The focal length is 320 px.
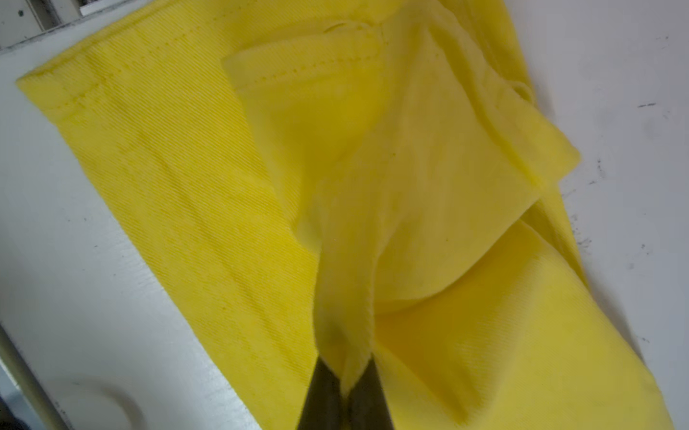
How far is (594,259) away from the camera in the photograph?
0.200m

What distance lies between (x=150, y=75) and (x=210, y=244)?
0.078 metres

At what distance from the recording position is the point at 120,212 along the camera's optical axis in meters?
0.151

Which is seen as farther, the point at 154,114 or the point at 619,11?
the point at 619,11

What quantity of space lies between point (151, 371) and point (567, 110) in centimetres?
25.9

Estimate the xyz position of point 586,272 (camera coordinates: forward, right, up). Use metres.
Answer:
(0.201, 0.149, -0.032)

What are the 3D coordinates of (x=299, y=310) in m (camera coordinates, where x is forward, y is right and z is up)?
(0.176, -0.024, -0.047)

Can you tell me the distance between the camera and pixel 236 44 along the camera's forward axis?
0.468 feet

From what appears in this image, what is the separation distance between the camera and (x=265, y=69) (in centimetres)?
14.2

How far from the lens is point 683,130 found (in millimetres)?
194

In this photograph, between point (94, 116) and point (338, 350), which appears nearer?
point (338, 350)

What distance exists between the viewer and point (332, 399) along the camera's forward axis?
77 millimetres

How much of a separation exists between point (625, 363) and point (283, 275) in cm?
21.4

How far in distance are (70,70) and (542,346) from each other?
265 millimetres

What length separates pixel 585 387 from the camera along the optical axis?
199 millimetres

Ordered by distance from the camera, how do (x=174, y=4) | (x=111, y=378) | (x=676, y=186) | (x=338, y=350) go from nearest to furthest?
(x=338, y=350) → (x=174, y=4) → (x=111, y=378) → (x=676, y=186)

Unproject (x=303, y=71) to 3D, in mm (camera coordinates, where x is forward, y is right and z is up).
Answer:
(143, -19, 62)

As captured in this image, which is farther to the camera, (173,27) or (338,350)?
(173,27)

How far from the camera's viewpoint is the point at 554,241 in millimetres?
186

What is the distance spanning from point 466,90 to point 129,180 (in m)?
0.163

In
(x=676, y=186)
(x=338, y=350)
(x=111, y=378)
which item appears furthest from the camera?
(x=676, y=186)

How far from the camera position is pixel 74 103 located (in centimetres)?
13.8

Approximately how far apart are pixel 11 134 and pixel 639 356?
0.372m
